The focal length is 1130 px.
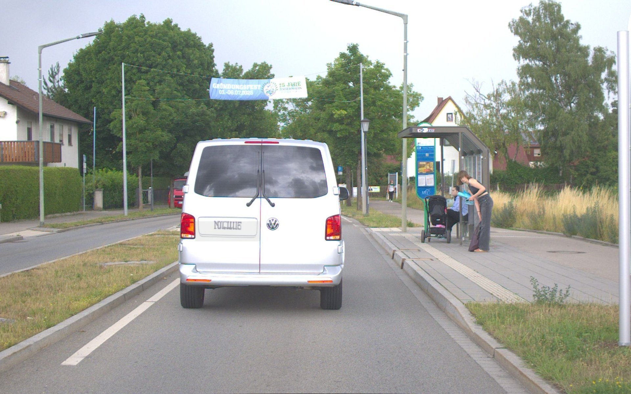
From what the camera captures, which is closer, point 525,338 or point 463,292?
point 525,338

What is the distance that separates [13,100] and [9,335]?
57281 mm

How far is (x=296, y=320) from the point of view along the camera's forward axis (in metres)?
12.1

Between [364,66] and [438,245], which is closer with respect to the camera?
[438,245]

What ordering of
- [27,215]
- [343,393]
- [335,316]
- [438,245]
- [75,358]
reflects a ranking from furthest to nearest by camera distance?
[27,215] → [438,245] → [335,316] → [75,358] → [343,393]

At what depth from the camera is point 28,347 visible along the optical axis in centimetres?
947

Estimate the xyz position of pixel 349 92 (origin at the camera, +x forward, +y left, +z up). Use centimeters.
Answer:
(5444, -174, 484)

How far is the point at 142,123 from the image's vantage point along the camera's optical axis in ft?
177

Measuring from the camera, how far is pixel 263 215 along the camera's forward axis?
1192 cm

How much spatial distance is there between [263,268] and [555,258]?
10.4 meters

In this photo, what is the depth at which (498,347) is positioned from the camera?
9.74 m

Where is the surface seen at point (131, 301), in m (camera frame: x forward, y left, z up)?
(13.37, 2.16, -1.28)

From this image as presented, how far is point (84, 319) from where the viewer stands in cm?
1132

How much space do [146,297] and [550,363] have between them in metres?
7.05

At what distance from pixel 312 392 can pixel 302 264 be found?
3.87 metres

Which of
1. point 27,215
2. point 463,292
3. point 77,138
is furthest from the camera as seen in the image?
point 77,138

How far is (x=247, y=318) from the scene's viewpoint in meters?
12.3

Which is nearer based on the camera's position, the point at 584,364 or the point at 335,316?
the point at 584,364

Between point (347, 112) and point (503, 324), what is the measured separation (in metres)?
43.6

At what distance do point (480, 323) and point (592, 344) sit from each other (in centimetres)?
177

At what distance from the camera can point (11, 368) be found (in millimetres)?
8615

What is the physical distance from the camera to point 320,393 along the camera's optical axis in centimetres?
794

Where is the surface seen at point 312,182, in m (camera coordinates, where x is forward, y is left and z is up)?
(11.84, 0.01, 0.11)
